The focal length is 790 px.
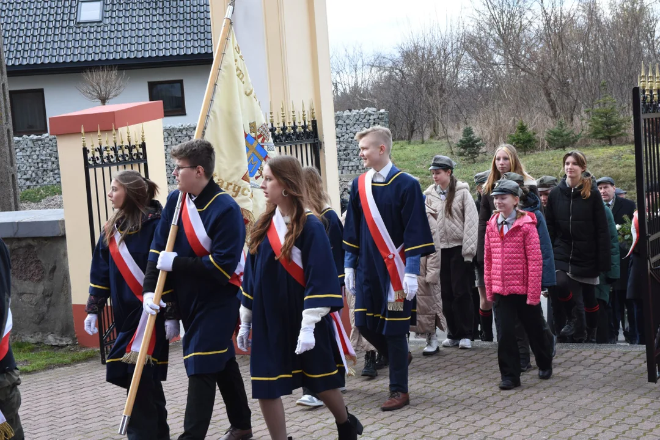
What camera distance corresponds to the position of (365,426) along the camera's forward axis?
17.5ft

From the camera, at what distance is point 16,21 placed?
30562mm

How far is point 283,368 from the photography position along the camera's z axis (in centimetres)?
436

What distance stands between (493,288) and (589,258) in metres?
1.95

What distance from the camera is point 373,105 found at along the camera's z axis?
33469 mm

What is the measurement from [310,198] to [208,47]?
24.6 metres

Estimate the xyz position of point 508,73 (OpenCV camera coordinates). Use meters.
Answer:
(5.98, -4.90, 26.27)

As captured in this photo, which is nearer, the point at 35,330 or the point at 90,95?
the point at 35,330

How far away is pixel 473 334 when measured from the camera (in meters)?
8.24

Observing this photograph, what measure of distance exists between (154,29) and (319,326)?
27.6 metres

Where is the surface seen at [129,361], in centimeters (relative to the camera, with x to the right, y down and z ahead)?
(-121, 85, 474)

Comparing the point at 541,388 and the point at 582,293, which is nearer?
the point at 541,388

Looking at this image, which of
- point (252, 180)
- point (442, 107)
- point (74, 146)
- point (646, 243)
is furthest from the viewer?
point (442, 107)

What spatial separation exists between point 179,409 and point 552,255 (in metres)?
3.17

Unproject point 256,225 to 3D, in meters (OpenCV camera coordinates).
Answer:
(-0.42, 0.03, 4.50)

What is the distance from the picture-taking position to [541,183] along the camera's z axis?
327 inches

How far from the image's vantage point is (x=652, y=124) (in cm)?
591

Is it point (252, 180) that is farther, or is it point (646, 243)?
point (252, 180)

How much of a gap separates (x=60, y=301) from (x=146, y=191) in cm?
415

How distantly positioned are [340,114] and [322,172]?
17.0 metres

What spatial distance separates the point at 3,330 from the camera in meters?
4.05

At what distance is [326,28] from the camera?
28.2ft

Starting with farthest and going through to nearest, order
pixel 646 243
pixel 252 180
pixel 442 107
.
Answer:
pixel 442 107 > pixel 252 180 > pixel 646 243
